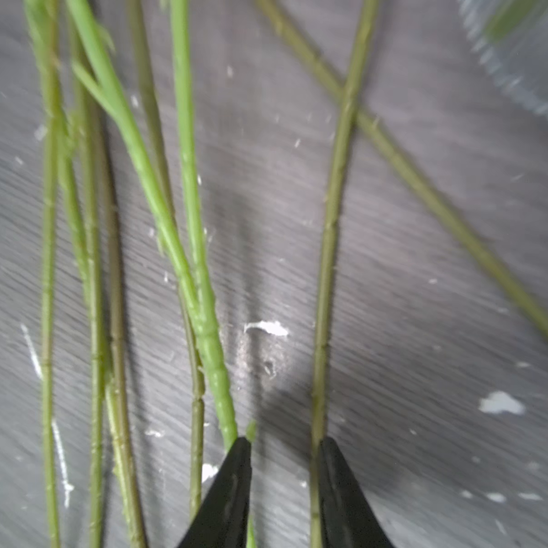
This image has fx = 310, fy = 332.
The approach depth from the fingertips to the green stem at pixel (307, 52) is about 2 in.
